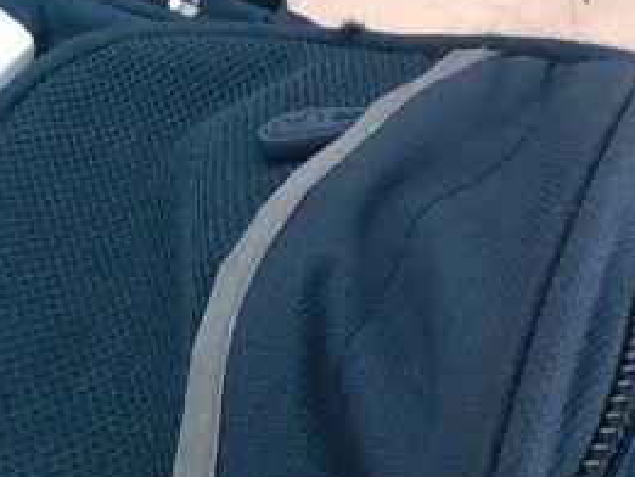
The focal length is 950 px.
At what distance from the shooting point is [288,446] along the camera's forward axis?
0.146 metres

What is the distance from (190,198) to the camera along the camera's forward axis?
0.666 ft

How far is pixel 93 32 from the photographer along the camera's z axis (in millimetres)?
225

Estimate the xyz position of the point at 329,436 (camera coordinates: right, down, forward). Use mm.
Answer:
(2, 30, 144)

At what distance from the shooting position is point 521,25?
432 mm

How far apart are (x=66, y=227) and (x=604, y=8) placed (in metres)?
0.338

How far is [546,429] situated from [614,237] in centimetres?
2.5

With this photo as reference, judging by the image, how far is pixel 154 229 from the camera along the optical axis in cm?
20.3

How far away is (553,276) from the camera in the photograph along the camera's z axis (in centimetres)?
9.1

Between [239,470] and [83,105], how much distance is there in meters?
0.100

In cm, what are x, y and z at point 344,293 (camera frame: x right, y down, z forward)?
(0.5, 0.9, 15.5)

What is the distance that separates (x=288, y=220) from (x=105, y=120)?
67 millimetres

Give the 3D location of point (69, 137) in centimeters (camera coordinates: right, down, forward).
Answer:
(-5.1, -2.1, 21.0)

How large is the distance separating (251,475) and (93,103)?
0.334 ft

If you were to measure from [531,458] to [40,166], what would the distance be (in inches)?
5.91

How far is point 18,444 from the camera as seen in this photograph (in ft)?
0.576

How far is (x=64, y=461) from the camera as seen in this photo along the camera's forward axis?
0.576 feet

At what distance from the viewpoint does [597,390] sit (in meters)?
0.096
